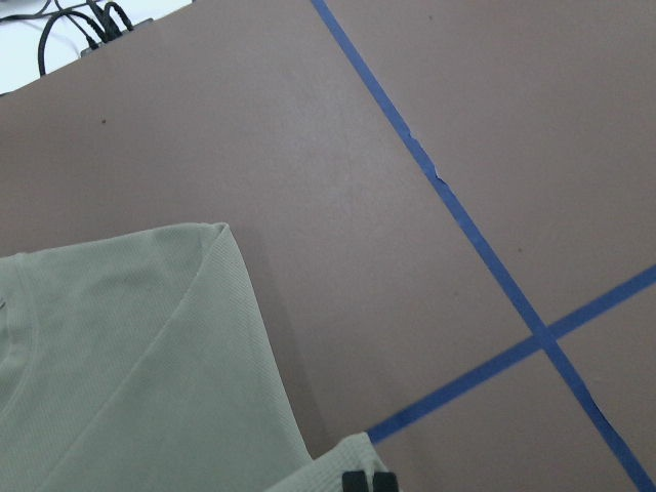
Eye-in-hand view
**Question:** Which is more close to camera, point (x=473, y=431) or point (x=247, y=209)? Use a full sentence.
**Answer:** Of the two, point (x=473, y=431) and point (x=247, y=209), the one nearest the camera is point (x=473, y=431).

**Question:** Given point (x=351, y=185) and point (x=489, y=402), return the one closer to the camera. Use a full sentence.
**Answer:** Of point (x=351, y=185) and point (x=489, y=402), the one in front from the camera's view is point (x=489, y=402).

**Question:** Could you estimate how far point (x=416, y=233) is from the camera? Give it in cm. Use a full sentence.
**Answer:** From the lens, point (x=416, y=233) is about 35 cm away.

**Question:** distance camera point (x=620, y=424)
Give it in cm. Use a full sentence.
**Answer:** Looking through the camera, point (x=620, y=424) is about 29 cm away.

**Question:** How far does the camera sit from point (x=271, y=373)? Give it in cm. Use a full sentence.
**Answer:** The distance from the camera to point (x=271, y=373) is 32 cm.

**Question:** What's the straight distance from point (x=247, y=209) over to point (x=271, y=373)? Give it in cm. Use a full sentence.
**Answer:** The distance separating point (x=247, y=209) and point (x=271, y=373) is roughly 13 cm.

